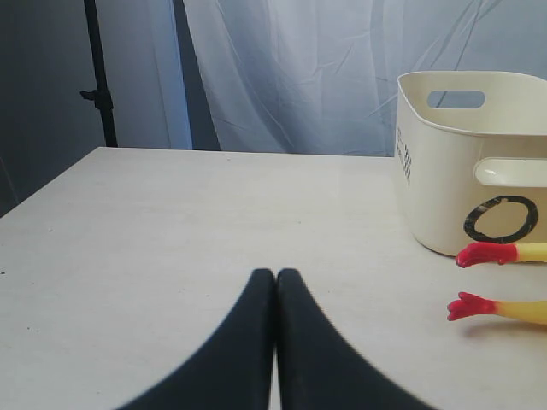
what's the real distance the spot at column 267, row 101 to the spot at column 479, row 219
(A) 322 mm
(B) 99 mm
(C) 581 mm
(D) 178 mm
C
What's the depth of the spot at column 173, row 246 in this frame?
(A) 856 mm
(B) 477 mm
B
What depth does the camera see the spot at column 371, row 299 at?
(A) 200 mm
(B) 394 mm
B
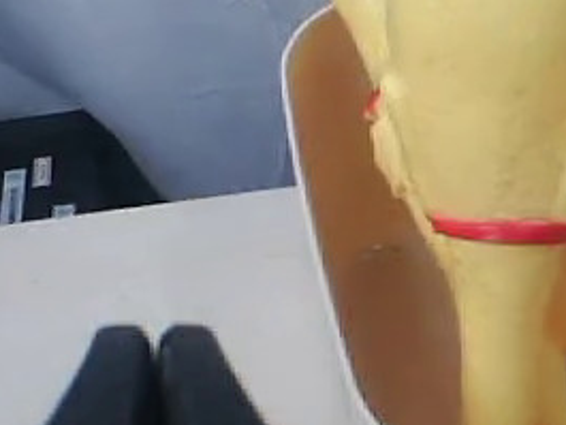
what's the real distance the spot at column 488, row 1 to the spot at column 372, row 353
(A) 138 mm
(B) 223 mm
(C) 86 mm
B
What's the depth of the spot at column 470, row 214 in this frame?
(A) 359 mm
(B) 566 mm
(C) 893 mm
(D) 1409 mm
A
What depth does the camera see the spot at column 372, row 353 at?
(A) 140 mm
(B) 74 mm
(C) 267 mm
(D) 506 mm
D
